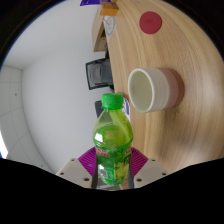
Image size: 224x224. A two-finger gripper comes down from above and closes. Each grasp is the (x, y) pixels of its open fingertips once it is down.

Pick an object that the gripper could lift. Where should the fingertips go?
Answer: [[148, 63], [155, 114]]

